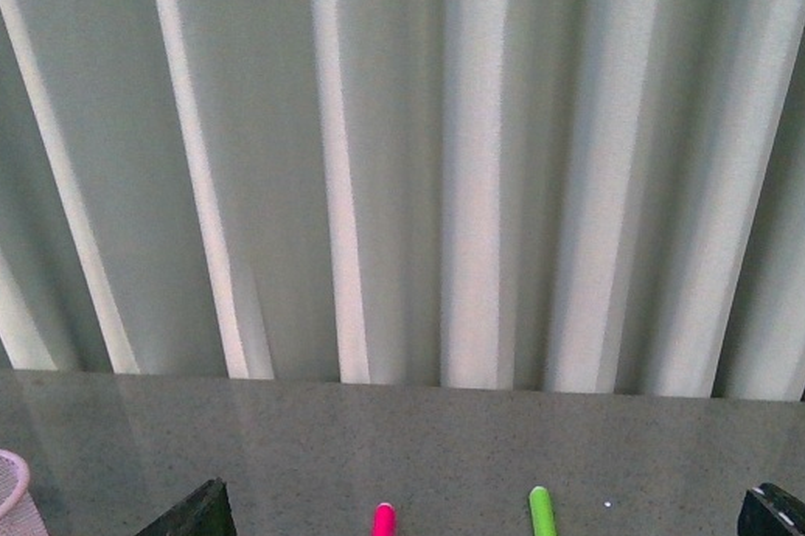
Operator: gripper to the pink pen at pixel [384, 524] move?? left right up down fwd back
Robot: left 3.8 centimeters, then down 25.9 centimeters, then forward 25.5 centimeters
